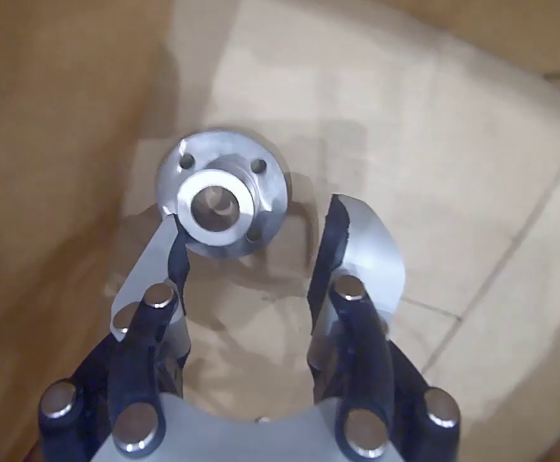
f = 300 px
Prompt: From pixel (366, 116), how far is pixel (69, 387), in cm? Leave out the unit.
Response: 13.3

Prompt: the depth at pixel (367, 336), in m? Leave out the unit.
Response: 0.075

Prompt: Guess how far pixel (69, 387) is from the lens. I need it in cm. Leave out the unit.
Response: 6.5

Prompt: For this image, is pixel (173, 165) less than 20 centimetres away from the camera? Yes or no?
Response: yes

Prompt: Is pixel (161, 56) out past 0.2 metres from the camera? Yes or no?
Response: no

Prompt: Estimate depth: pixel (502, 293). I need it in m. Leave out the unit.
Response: 0.160

